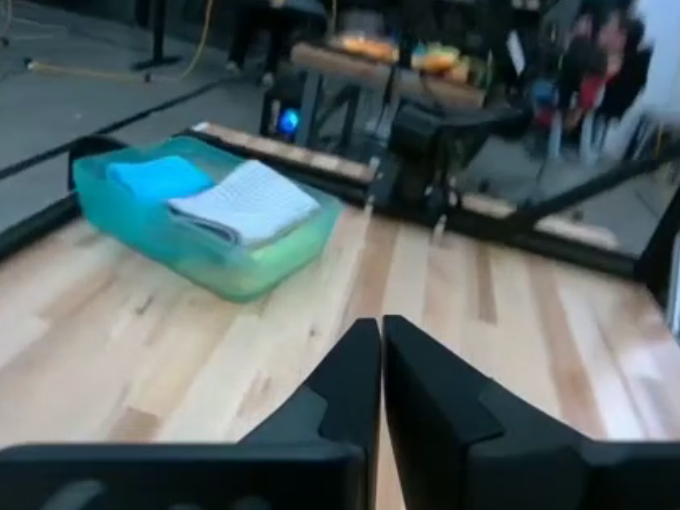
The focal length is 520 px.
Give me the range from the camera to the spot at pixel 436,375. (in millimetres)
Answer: 77 mm
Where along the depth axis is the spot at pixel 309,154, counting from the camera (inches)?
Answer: 35.9 in
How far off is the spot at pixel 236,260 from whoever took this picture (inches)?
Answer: 19.3 in
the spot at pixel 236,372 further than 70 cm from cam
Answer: no
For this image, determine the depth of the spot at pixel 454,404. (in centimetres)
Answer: 6.8 cm
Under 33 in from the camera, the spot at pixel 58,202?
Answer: yes
